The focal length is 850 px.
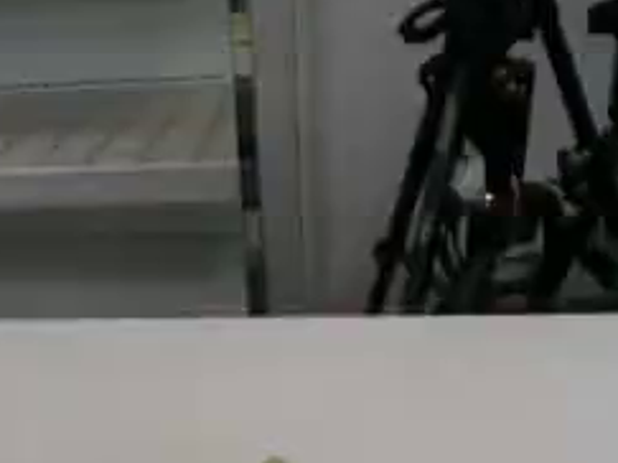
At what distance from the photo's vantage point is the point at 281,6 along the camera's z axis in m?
1.222

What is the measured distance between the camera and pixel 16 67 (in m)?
1.197

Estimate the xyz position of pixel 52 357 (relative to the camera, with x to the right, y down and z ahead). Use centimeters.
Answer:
(-12.4, 6.1, 39.6)

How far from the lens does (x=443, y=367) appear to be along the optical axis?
37.5 cm

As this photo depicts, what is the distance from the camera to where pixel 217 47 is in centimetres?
117.3

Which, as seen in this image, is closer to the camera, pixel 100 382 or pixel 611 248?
pixel 100 382

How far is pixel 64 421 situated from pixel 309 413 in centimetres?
10.4

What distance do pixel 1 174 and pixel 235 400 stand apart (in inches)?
23.40

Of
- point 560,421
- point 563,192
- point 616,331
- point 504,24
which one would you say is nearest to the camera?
point 560,421

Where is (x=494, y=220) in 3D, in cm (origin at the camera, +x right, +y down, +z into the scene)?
(18.9, -0.9, 88.8)

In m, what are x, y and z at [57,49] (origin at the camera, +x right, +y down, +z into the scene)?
(-0.352, -0.250, 1.186)

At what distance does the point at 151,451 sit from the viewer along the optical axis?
12.77 inches

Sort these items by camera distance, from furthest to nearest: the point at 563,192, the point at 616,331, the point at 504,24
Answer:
the point at 563,192
the point at 504,24
the point at 616,331

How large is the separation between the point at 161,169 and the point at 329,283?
599mm

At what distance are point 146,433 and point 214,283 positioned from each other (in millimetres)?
937

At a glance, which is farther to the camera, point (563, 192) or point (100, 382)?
point (563, 192)

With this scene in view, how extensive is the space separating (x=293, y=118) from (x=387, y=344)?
34.86 inches

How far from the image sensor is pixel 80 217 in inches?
48.91

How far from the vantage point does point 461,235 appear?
94.3cm

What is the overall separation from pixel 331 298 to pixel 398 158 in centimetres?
24.9

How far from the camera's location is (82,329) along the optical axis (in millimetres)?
420

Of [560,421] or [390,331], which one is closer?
[560,421]

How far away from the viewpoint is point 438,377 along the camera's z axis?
36.8cm
